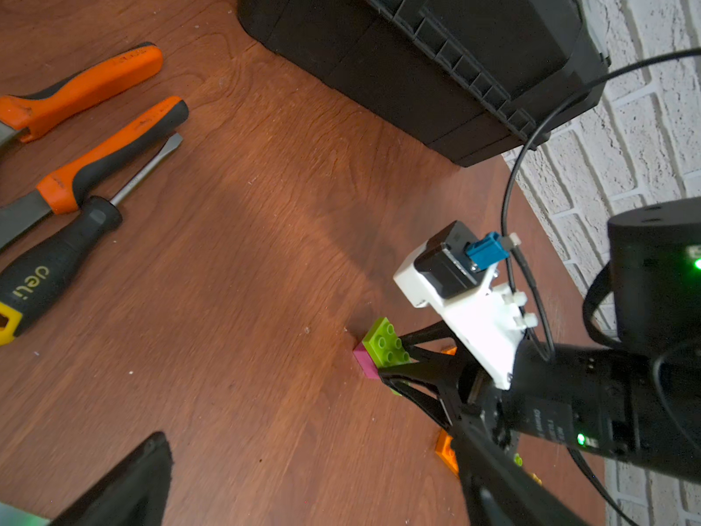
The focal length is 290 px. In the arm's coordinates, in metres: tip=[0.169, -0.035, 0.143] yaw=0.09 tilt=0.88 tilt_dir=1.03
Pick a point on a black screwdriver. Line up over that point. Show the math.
Black screwdriver: at (51, 268)
Spot straight below the gripper: (200, 385)
Gap right in the picture ≈ -0.085 m
Gap up in the picture ≈ 0.063 m
Picture right, in the arm's axes = (cos(yaw), sin(yaw)) = (cos(0.09), sin(0.09)) = (0.996, 0.090)
Picture up, in the arm's axes = (-sin(yaw), cos(yaw)) = (-0.090, 0.996)
Move = gap right · picture right + gap up · picture up = -0.085 · (0.996, 0.090) + 0.063 · (-0.090, 0.996) = (-0.090, 0.055) m
Goal = tip + move = (0.169, -0.035) + (-0.090, 0.055) = (0.079, 0.020) m
Length of the move = √((-0.090)² + 0.055²) = 0.105 m
Lined up before the move (within 0.02 m)? 0.105 ≥ 0.02, so no
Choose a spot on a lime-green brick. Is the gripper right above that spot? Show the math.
Lime-green brick: at (386, 348)
Spot straight below the gripper: (200, 385)
Gap right in the picture ≈ 0.162 m
Gap up in the picture ≈ 0.019 m
Picture right, in the arm's axes = (cos(yaw), sin(yaw)) = (cos(0.09), sin(0.09)) = (0.996, 0.090)
Picture up, in the arm's axes = (-sin(yaw), cos(yaw)) = (-0.090, 0.996)
Move = gap right · picture right + gap up · picture up = 0.162 · (0.996, 0.090) + 0.019 · (-0.090, 0.996) = (0.160, 0.034) m
Goal = tip + move = (0.169, -0.035) + (0.160, 0.034) = (0.329, -0.001) m
Length of the move = √(0.160² + 0.034²) = 0.164 m
Lined up (within 0.02 m)? 0.164 ≥ 0.02, so no
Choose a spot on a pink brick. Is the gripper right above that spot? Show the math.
Pink brick: at (365, 364)
Spot straight below the gripper: (200, 385)
Gap right in the picture ≈ 0.151 m
Gap up in the picture ≈ 0.005 m
Picture right, in the arm's axes = (cos(yaw), sin(yaw)) = (cos(0.09), sin(0.09)) = (0.996, 0.090)
Picture up, in the arm's axes = (-sin(yaw), cos(yaw)) = (-0.090, 0.996)
Move = gap right · picture right + gap up · picture up = 0.151 · (0.996, 0.090) + 0.005 · (-0.090, 0.996) = (0.150, 0.019) m
Goal = tip + move = (0.169, -0.035) + (0.150, 0.019) = (0.319, -0.016) m
Length of the move = √(0.150² + 0.019²) = 0.151 m
Lined up (within 0.02 m)? 0.151 ≥ 0.02, so no
